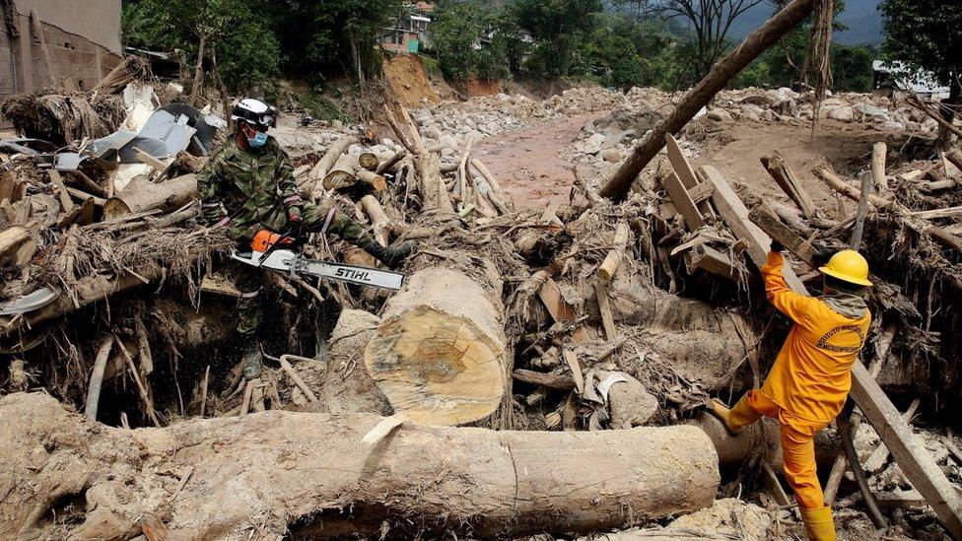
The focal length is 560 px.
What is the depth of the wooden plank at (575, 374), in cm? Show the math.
Endpoints: (566, 349), (582, 394)
Real span ~ 35.7 cm
Apparent span = sqrt((582 - 566)**2 + (394 - 349)**2) = 48 px
Distance = focal length * real span / apparent span = 560 * 35.7 / 48 = 416.5 cm
